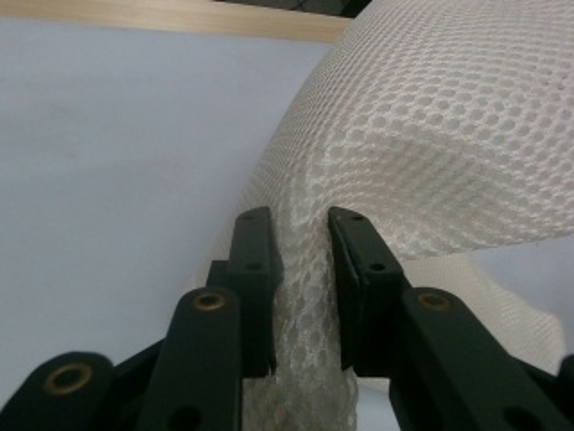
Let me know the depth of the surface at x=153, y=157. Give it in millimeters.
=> Around 265 millimeters
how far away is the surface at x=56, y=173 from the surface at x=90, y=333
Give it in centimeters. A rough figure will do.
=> Around 10 centimeters
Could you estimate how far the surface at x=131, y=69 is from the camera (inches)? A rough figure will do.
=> Around 11 inches
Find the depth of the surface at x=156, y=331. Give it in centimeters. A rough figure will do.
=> Around 22 centimeters
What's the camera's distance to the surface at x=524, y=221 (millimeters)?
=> Around 131 millimeters
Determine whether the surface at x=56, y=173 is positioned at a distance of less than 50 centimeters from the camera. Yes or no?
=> Yes
